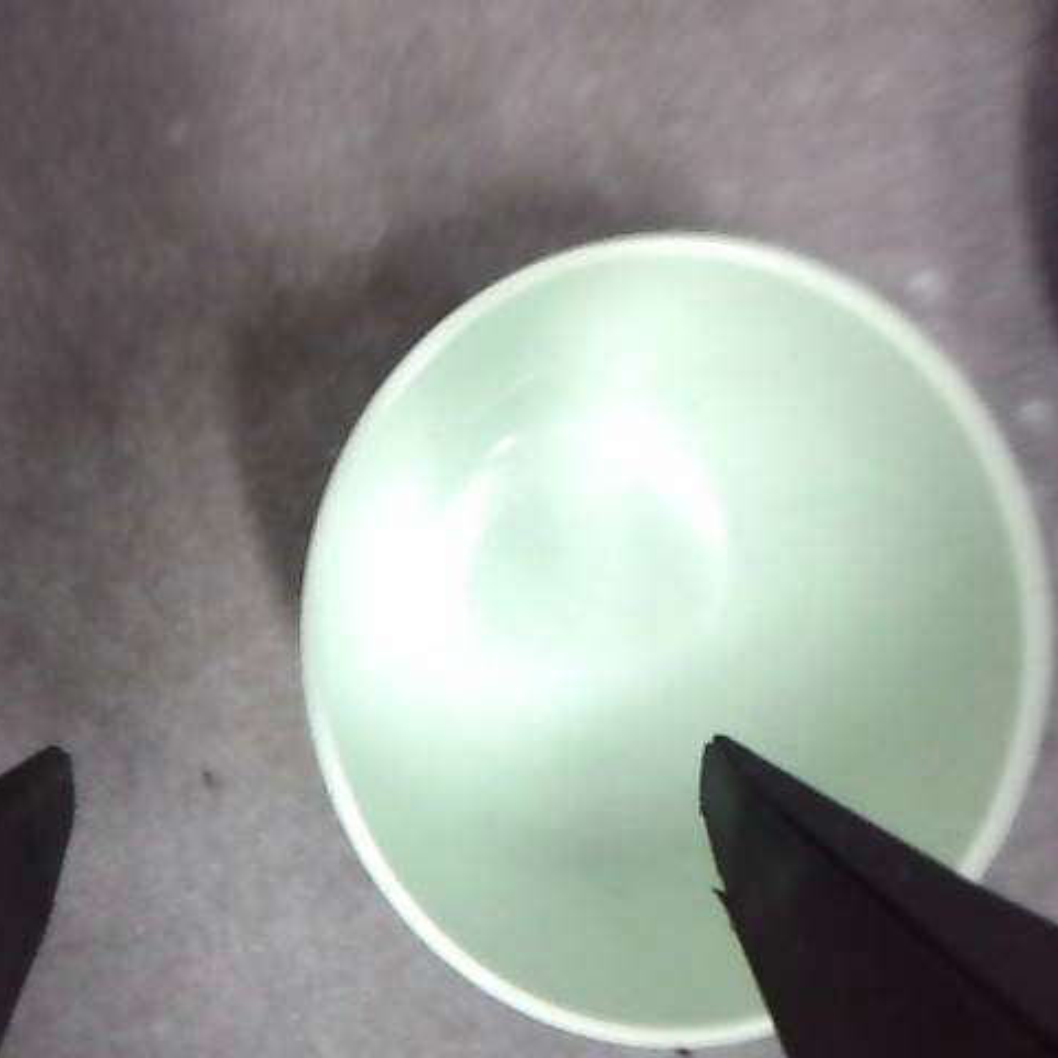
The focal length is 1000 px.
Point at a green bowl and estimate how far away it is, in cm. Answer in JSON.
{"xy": [671, 640], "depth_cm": 21.9}
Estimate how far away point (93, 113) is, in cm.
20.8
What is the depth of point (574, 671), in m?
0.217
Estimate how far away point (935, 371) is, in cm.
18.5
